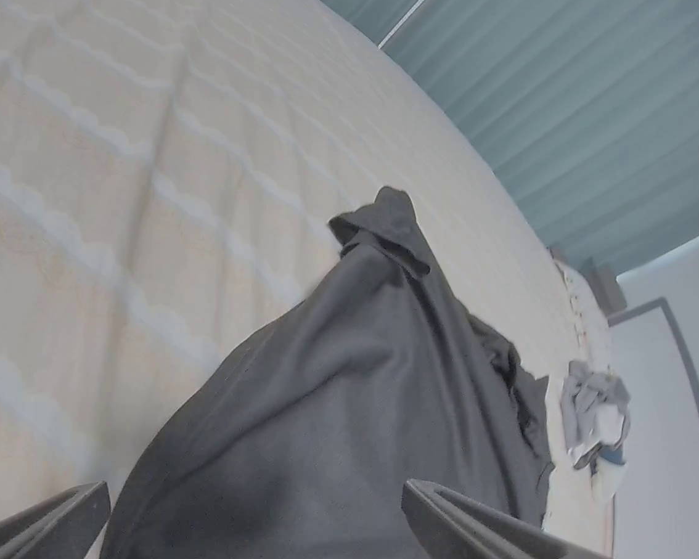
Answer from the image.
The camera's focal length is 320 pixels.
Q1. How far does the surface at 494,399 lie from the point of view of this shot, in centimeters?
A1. 34.4 cm, roughly.

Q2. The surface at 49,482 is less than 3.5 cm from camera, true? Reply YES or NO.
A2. NO.

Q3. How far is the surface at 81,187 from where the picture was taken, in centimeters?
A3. 13.4 cm.

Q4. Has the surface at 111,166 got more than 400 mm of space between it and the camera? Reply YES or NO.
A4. NO.

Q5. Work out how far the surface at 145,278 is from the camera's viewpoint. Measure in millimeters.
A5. Roughly 141 mm.

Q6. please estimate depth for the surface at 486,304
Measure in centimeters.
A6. Somewhere near 47.7 cm.

